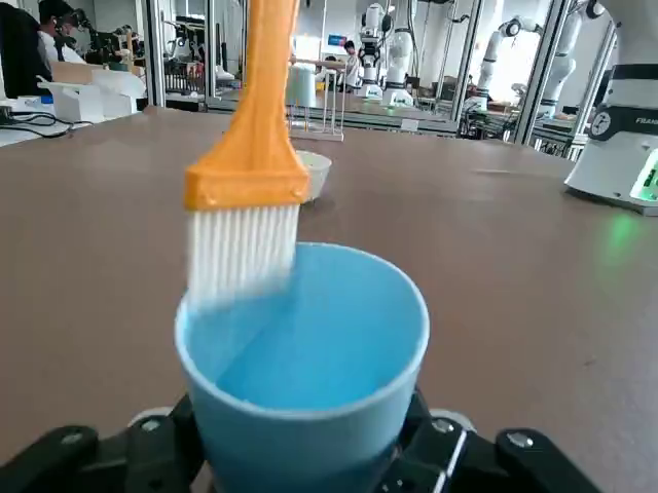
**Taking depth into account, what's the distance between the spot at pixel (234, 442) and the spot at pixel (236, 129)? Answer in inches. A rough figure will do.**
Around 3 inches.

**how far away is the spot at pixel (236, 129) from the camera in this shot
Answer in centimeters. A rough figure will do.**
It's roughly 11 centimeters from the lens.

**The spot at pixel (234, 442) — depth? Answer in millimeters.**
The camera is 91 millimeters from the spot at pixel (234, 442).

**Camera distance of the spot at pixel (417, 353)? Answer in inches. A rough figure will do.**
Roughly 4 inches from the viewpoint.

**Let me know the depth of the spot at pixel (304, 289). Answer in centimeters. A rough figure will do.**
Close to 14 centimeters.

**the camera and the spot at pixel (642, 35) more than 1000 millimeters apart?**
no

